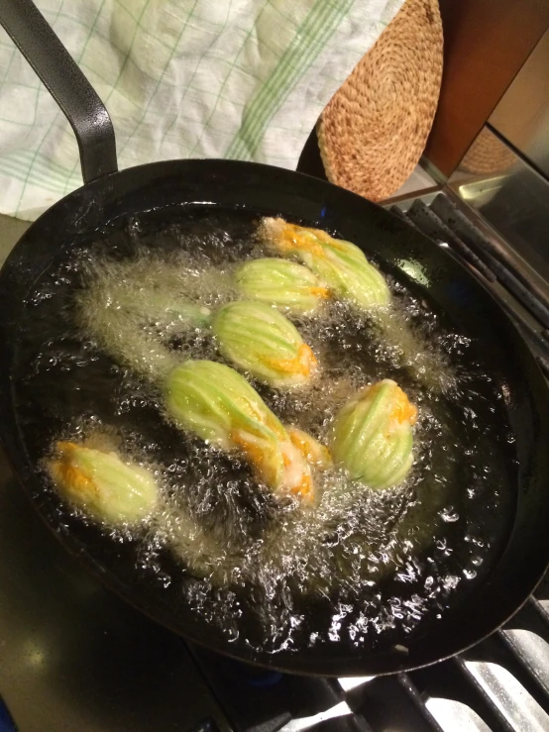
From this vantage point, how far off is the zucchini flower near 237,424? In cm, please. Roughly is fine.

45

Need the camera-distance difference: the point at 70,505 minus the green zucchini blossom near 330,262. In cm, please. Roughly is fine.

-12

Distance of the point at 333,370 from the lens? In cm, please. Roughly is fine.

50

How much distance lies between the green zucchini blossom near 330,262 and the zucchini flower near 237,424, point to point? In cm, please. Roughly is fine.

13

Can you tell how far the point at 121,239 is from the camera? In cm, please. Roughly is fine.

51

